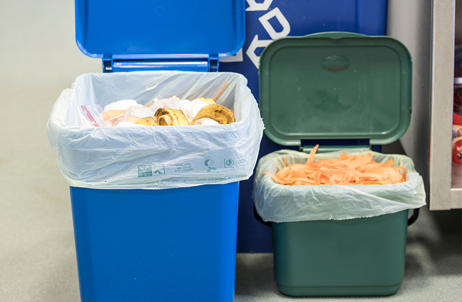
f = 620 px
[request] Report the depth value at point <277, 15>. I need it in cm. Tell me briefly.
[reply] 113.2 cm from the camera.
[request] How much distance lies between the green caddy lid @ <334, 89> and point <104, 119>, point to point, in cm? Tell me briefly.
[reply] Estimated: 42.6 cm.
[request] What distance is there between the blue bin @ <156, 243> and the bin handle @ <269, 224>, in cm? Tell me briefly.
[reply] Somewhere around 29.4 cm.
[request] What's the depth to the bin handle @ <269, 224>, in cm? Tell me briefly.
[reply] Approximately 110.7 cm.
